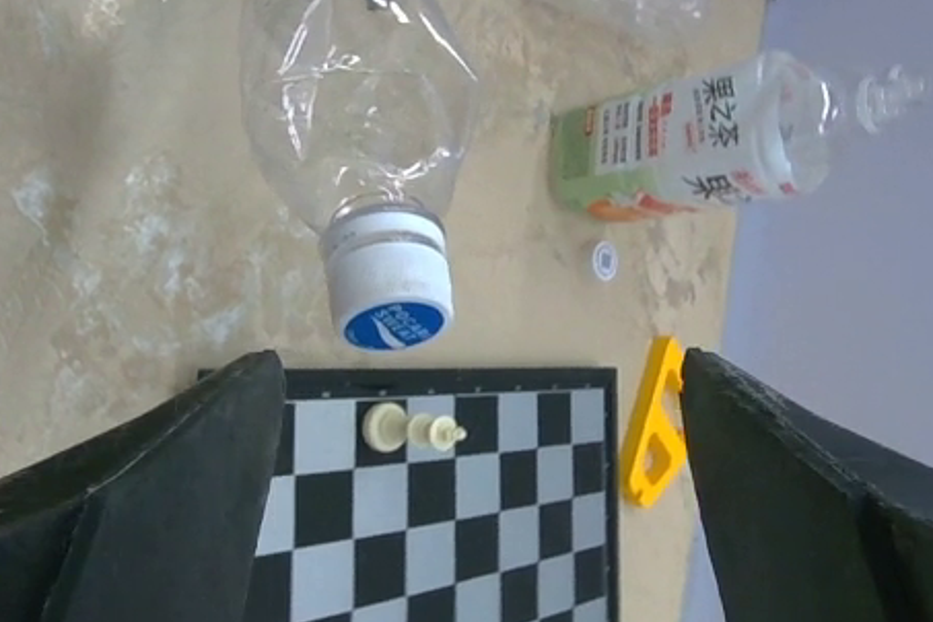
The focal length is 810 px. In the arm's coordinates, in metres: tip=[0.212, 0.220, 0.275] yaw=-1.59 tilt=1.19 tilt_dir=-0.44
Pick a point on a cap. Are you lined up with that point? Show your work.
Cap: at (386, 262)
Where the gripper would land if lowered straight down: (30, 374)
Offset right in the image ≈ 0.013 m
Offset up in the image ≈ 0.025 m
Image right, in the arm's axes = (cos(yaw), sin(yaw)) = (cos(-1.59), sin(-1.59)) = (-0.019, -1.000)
Image up, in the arm's axes = (-sin(yaw), cos(yaw)) = (1.000, -0.019)
Move = offset right × image right + offset up × image up = 0.013 × (-0.019, -1.000) + 0.025 × (1.000, -0.019) = (0.025, -0.013) m
Goal = tip + move = (0.212, 0.220) + (0.025, -0.013) = (0.237, 0.207) m
Distance to move = √(0.025² + (-0.013)²) = 0.028 m
Lined up (within 0.02 m)? 0.028 ≥ 0.02, so no
